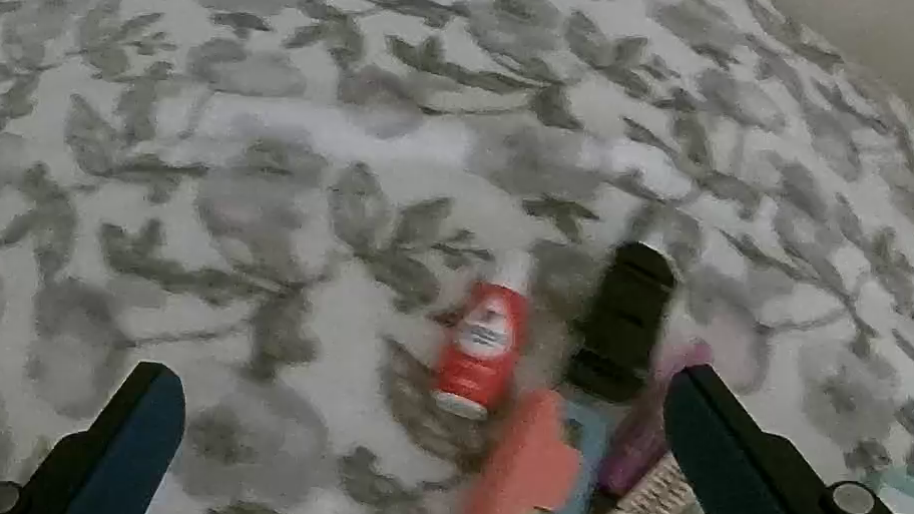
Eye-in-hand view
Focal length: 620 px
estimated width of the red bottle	2.7 cm
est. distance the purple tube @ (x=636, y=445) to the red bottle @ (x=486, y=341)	7.6 cm
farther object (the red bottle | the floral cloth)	the floral cloth
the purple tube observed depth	22.3 cm
